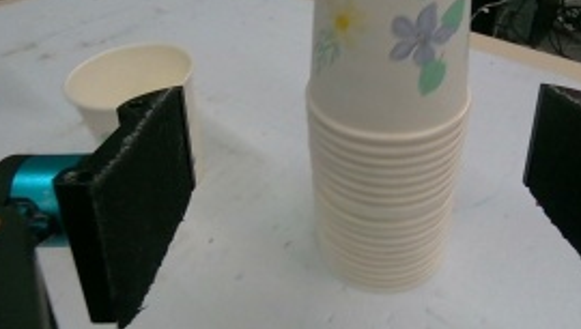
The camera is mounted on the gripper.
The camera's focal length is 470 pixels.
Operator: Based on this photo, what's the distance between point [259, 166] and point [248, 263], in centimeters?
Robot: It's about 8.1 cm.
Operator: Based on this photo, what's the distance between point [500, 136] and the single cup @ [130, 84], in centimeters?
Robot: It's about 25.7 cm.
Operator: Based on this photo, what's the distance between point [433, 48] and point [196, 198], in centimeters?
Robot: It's about 19.2 cm.
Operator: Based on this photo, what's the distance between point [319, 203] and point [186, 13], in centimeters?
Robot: It's about 37.7 cm.
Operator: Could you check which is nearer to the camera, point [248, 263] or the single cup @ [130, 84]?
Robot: Point [248, 263] is closer.
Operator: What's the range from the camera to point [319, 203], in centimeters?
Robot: It's roughly 23.4 cm from the lens.
